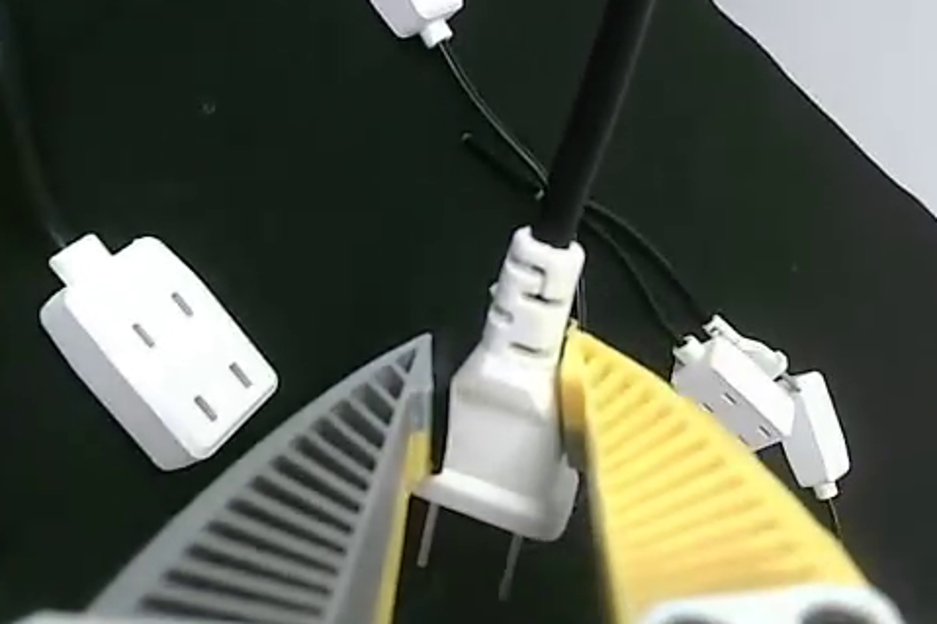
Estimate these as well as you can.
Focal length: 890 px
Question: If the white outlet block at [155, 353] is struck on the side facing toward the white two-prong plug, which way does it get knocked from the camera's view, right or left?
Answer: Left.

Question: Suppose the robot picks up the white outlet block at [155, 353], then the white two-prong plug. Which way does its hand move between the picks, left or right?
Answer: Right.

